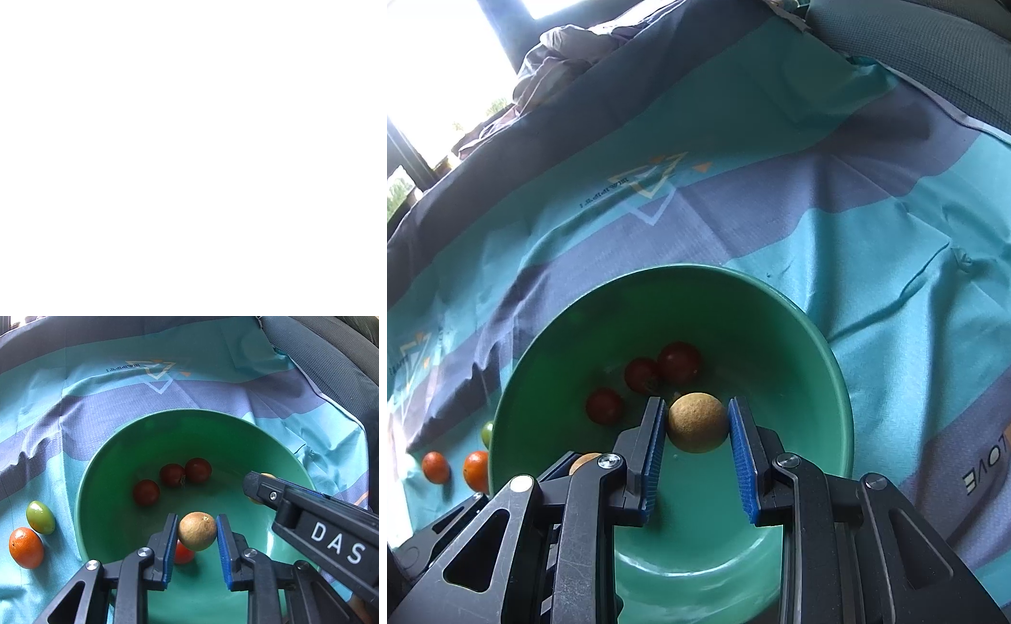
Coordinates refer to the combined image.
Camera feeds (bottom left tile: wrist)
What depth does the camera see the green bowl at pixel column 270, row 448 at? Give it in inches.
6.9 in, roughly.
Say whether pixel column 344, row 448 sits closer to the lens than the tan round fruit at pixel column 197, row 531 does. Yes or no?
No.
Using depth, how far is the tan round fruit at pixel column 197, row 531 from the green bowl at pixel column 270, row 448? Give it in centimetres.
About 12.7 cm apart.
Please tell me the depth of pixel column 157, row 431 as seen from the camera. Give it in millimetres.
About 174 mm from the camera.
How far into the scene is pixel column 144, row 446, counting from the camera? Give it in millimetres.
It's roughly 173 mm from the lens.
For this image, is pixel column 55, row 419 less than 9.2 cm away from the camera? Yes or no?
No.
